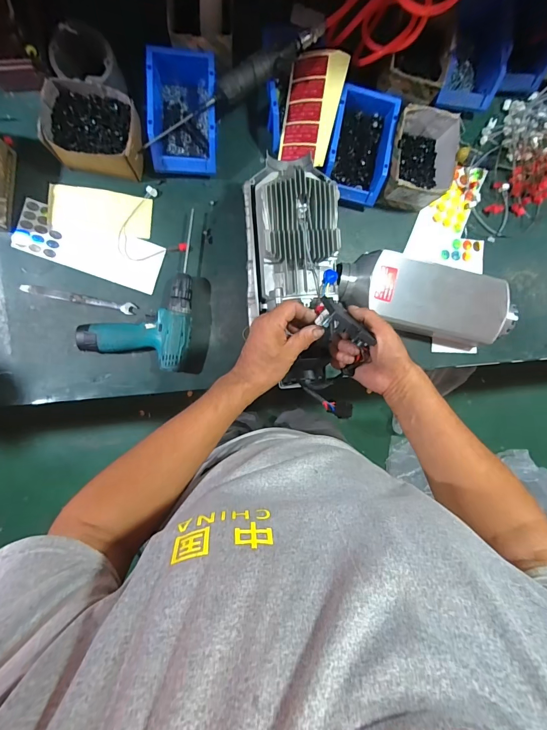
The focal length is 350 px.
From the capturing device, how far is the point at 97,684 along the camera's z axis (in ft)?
0.530

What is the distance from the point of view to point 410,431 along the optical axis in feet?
1.502

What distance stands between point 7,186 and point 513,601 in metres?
0.874

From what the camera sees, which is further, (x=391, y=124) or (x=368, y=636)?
(x=391, y=124)

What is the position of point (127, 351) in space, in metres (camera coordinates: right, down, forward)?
(-0.277, -0.026, 0.659)

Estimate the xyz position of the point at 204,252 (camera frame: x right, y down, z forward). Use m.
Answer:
(-0.136, -0.222, 0.689)

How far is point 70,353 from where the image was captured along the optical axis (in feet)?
2.214

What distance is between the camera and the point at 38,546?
262 mm

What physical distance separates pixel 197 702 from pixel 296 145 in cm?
73.4

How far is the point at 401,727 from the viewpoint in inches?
5.40

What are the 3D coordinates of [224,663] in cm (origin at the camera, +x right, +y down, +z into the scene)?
(-2.3, 14.1, 16.4)

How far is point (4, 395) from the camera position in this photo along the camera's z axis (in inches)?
25.99

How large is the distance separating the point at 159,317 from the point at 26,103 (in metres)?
0.466

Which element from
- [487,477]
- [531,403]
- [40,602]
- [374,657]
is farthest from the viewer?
[531,403]

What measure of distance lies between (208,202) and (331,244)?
0.967 feet

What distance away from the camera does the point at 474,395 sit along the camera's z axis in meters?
1.549

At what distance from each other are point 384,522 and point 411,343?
1.934 ft

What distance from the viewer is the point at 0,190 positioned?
608 mm

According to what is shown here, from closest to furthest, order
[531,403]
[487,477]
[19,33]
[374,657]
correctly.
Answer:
[374,657] → [487,477] → [19,33] → [531,403]

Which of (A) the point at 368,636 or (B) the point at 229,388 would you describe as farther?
(B) the point at 229,388

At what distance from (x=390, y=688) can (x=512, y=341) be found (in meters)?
0.812

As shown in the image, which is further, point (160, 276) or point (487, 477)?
point (160, 276)

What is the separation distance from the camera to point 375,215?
73.8cm
